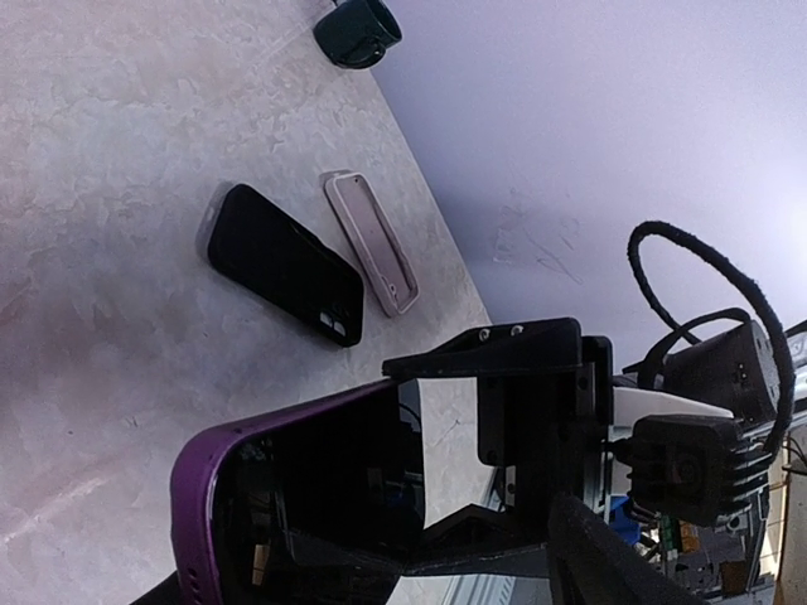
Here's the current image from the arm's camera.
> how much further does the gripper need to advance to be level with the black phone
0.233 metres
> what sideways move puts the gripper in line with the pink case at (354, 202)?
Left 0.051 metres
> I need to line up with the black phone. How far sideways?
Left 0.105 metres
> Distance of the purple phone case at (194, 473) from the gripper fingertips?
0.054 metres
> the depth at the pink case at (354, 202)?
0.453 metres
